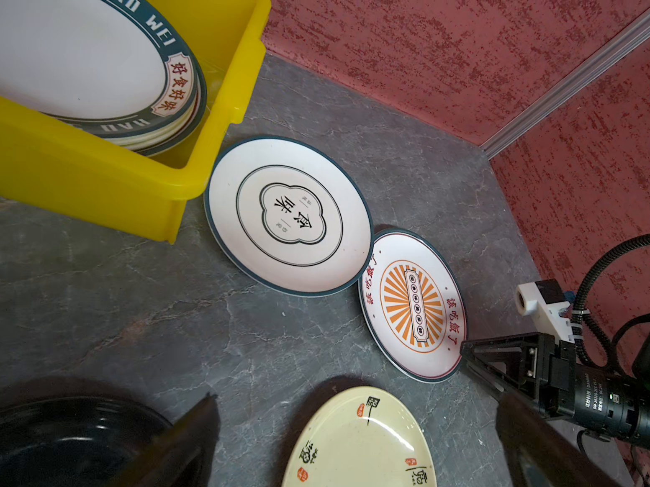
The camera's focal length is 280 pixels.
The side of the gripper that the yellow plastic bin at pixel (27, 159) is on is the left.
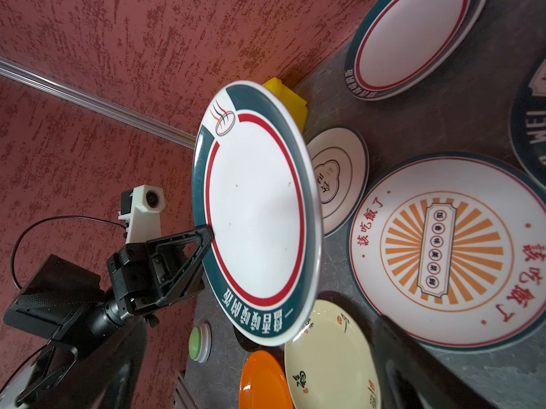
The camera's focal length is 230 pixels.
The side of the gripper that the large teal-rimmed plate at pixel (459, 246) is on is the right.
